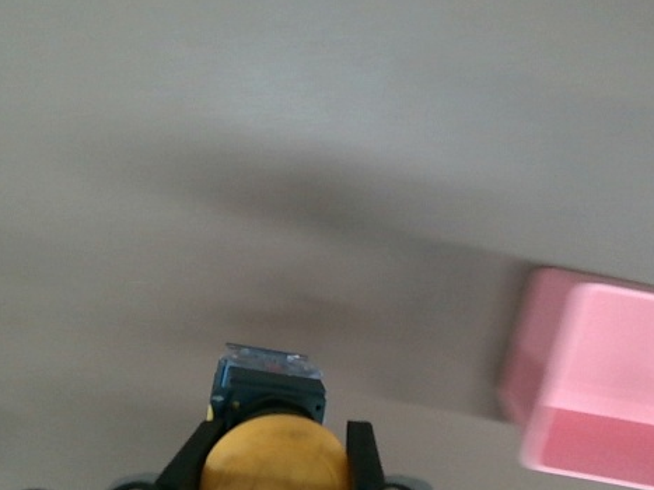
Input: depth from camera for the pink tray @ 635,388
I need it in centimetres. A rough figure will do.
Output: 36
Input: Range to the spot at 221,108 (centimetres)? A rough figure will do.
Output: 32
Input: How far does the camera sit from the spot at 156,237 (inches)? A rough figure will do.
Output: 13
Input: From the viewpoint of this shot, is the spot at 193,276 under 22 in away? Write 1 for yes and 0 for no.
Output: 1
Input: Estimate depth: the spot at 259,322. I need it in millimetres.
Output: 346
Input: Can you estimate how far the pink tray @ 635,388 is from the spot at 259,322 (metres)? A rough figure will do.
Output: 0.25
